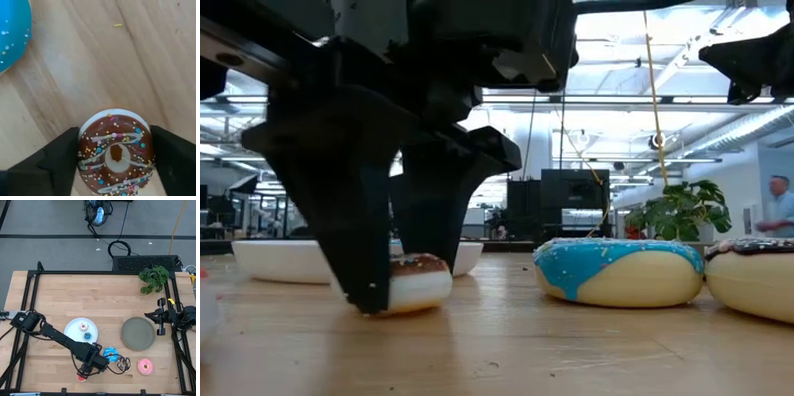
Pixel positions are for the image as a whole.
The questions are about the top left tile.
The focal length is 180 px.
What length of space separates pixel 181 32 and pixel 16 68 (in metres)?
0.091

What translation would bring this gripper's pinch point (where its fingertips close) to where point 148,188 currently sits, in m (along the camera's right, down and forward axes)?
(0.023, 0.038, 0.003)

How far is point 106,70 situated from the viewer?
96mm

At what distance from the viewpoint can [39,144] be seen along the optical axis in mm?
101

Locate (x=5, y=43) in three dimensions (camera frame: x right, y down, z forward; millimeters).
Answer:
(-40, -23, 76)

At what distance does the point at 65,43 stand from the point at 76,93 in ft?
0.088

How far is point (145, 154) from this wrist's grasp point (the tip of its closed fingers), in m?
0.028

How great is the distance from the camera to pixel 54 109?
0.098m

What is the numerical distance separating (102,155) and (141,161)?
0.020m

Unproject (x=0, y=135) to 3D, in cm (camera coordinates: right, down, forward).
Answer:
(-5.5, 2.1, 9.8)

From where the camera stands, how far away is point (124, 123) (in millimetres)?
84

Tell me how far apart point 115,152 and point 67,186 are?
2.8 centimetres

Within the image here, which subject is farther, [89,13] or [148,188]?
[148,188]

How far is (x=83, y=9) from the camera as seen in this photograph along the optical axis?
89 mm

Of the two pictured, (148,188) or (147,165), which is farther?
(148,188)

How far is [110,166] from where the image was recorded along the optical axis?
0.089 meters

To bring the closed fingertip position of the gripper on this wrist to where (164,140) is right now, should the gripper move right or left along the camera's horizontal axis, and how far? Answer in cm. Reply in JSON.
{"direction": "right", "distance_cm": 2.3}

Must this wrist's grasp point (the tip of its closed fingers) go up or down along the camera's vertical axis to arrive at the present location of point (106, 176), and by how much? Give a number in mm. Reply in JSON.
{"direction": "down", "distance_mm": 19}

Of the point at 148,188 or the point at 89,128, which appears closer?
the point at 89,128

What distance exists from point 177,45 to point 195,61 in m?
0.014

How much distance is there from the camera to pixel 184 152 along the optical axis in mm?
69

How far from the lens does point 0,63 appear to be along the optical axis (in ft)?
0.259

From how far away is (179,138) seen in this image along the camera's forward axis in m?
0.083

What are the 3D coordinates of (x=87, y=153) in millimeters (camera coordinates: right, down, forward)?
(-5, 26, 84)
